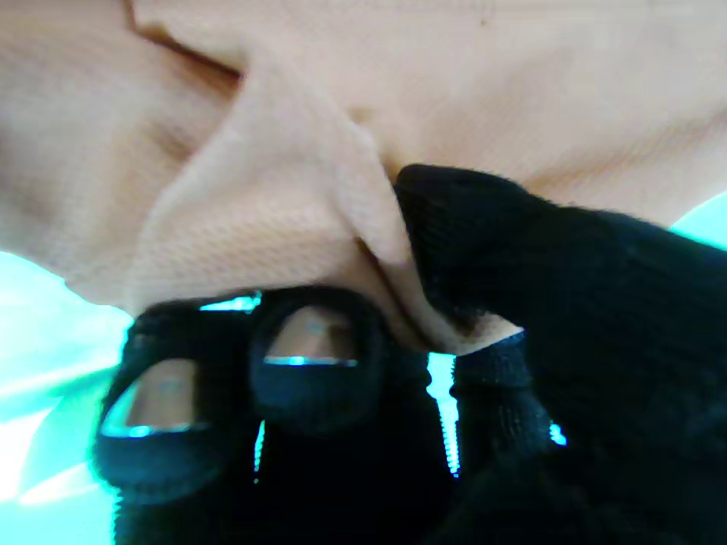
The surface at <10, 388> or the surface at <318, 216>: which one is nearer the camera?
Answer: Checking the surface at <10, 388> against the surface at <318, 216>, the one with less depth is the surface at <318, 216>.
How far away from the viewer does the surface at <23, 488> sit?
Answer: The image puts the surface at <23, 488> at a depth of 251 millimetres.
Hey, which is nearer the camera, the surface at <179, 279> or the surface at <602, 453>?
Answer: Of the surface at <179, 279> and the surface at <602, 453>, the lower depth value goes to the surface at <602, 453>.
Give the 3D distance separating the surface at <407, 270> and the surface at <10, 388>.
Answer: Between the surface at <407, 270> and the surface at <10, 388>, the distance is 307 millimetres.
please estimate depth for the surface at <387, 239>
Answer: The distance between the camera and the surface at <387, 239> comes out to 95 millimetres.
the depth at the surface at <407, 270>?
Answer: The surface at <407, 270> appears at a camera distance of 97 millimetres.
